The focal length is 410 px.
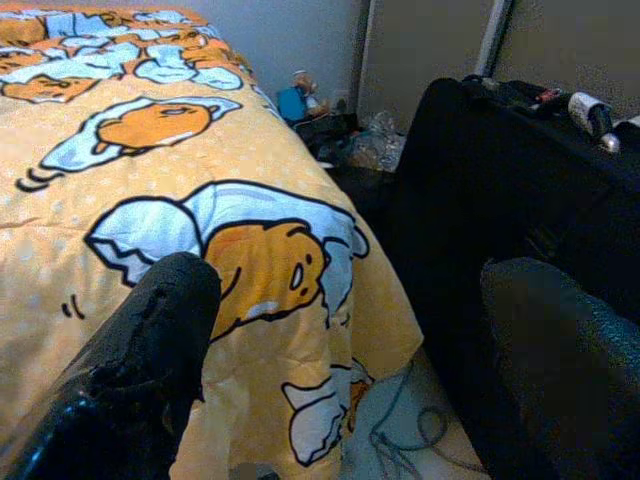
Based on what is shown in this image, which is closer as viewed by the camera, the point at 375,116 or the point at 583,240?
the point at 583,240

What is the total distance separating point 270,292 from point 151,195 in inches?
6.03

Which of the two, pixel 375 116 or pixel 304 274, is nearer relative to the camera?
pixel 304 274

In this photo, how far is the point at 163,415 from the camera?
0.217ft

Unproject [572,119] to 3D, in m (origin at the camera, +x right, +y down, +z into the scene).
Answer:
(0.439, -0.209, 0.699)

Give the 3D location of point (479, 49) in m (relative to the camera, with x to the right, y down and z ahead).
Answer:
(0.403, -0.476, 1.009)

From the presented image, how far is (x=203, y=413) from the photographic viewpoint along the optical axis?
1.460ft

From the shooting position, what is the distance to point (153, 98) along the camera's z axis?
57.8 centimetres

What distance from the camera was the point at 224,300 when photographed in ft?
1.349

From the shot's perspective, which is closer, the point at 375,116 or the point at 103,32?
the point at 103,32

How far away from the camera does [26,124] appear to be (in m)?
0.497

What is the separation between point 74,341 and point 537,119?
2.456ft

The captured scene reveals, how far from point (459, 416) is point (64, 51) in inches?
43.77

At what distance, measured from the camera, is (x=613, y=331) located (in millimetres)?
66

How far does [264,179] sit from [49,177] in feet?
0.701

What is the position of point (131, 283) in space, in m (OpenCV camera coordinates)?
(-0.172, 0.040, 0.379)

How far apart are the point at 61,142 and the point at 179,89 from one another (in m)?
0.217

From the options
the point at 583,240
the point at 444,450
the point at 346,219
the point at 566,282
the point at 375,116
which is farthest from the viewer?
the point at 375,116

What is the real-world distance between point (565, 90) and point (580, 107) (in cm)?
18.7

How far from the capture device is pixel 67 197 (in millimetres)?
396

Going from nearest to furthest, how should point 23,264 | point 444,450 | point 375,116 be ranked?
1. point 23,264
2. point 444,450
3. point 375,116

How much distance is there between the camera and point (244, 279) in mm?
414

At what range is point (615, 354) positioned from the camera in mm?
62
